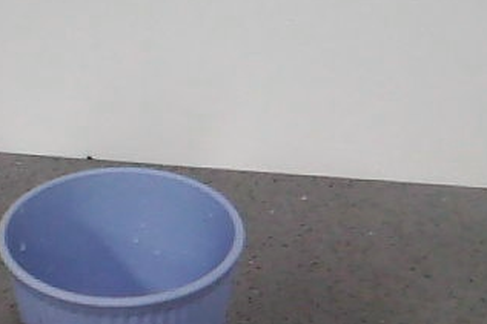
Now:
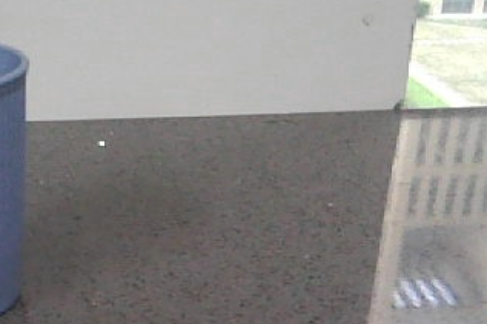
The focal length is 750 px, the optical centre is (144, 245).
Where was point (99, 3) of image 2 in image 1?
[310, 54]
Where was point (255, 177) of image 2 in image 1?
[477, 296]
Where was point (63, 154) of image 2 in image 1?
[248, 227]
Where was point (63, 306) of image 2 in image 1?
out of view
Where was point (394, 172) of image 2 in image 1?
out of view
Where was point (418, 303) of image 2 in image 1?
out of view
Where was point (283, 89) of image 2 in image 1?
out of view
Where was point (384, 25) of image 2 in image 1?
out of view
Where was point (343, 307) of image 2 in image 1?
out of view
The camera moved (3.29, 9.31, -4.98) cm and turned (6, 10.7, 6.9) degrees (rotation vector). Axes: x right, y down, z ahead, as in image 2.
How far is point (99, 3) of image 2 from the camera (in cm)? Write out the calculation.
In image 1: (310, 54)
Lens distortion: small
With the camera's turn undone = (310, 54) rotated by (-6, -10.7, -6.9) degrees = (147, 129)
Disparity in y = 129 − 3 = 126 px
Pixels from centre = 129 − 245 = -116 px
Depth = (focal length × move down − pixels from centre × move ahead) / disparity = (750 × 9.31 − (-116) × (-4.98)) / 126 = (6982.5 − 577.68) / 126 = 6404.82 / 126 = 50.8 cm
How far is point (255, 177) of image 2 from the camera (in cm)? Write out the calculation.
In image 1: (477, 296)
Lens distortion: small
With the camera's turn undone = (477, 296) rotated by (-6, -10.7, -6.9) degrees = (331, 340)
Disparity in y = 340 − 177 = 163 px
Pixels from centre = 340 − 245 = 95 px
Depth = (focal length × move down − pixels from centre × move ahead) / disparity = (750 × 9.31 − 95 × (-4.98)) / 163 = (6982.5 − (-473.1)) / 163 = 7455.6 / 163 = 45.7 cm
